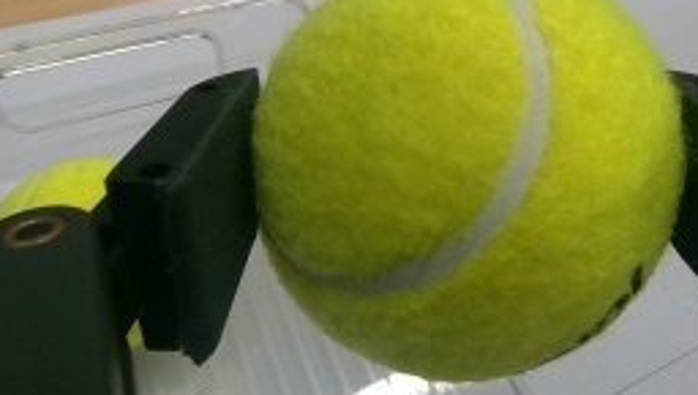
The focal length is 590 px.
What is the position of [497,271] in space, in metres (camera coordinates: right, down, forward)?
(0.020, 0.010, 0.078)

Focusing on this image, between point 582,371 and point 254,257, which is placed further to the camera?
point 254,257

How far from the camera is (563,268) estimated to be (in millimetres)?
77

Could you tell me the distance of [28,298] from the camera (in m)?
0.067

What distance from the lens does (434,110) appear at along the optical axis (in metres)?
0.077

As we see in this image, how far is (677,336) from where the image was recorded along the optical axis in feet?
0.782

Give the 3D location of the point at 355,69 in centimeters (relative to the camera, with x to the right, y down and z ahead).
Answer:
(0.1, -1.8, 8.2)

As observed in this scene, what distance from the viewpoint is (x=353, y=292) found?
8.8 centimetres

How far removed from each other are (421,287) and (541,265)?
0.017 meters

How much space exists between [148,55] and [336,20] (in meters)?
0.266

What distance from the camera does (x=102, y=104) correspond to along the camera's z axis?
306 mm

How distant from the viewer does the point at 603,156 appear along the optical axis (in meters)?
0.075

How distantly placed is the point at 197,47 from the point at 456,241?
287 millimetres

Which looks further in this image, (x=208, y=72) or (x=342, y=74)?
(x=208, y=72)

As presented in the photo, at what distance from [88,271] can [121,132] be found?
0.794ft

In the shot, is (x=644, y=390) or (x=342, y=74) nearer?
(x=342, y=74)

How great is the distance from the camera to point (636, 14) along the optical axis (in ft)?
1.210

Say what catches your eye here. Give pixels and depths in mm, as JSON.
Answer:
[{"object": "yellow tennis ball", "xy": [470, 164], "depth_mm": 76}]
